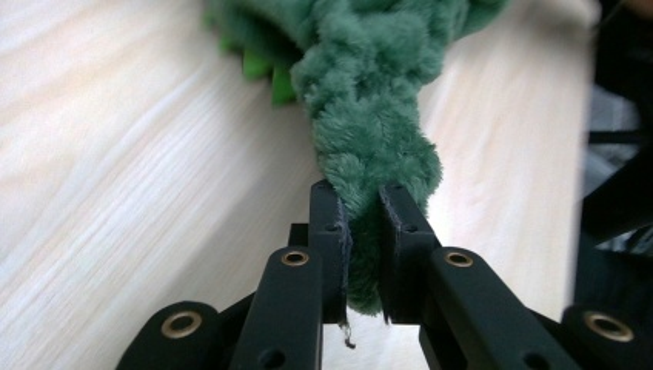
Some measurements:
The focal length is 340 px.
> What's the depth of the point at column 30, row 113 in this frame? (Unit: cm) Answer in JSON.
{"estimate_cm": 13.4}
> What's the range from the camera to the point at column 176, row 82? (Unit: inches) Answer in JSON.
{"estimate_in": 6.3}
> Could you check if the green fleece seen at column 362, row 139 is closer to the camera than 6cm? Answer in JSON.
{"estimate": false}
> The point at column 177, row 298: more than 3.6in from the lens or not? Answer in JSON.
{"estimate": true}
